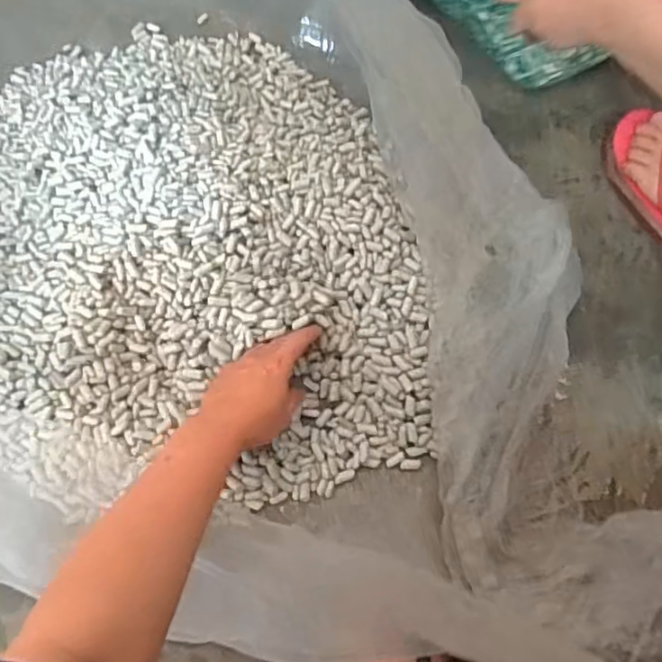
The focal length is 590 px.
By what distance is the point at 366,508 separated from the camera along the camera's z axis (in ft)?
1.928

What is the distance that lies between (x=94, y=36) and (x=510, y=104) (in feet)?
1.773

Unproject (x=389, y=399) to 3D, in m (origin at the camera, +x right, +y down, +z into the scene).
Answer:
(0.057, 0.064, 0.588)

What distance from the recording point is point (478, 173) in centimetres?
59.5

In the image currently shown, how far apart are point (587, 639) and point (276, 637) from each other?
24.0 cm

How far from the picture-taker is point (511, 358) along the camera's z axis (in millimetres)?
572

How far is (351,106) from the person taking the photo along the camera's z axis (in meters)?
0.685

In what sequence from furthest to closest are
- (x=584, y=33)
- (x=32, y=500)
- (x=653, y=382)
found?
(x=653, y=382) > (x=32, y=500) > (x=584, y=33)

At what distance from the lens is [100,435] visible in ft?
1.869

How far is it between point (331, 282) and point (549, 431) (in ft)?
0.863

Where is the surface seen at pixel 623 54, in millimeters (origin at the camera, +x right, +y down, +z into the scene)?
(254, -241, 494)

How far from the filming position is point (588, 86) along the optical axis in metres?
0.723

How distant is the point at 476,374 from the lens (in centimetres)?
54.7

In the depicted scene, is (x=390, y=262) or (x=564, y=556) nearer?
(x=564, y=556)

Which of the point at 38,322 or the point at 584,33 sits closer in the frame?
the point at 584,33

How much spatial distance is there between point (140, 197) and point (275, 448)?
28.8 centimetres

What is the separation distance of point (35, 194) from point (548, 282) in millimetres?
553

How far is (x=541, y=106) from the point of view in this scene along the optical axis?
2.331 ft

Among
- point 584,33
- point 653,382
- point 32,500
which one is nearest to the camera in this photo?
point 584,33

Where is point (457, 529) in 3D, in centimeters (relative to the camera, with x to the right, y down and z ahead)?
(10.4, 16.1, 51.6)

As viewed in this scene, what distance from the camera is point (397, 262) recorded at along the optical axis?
1.992ft

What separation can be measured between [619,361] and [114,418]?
1.688 ft

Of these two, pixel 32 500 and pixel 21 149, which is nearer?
pixel 32 500
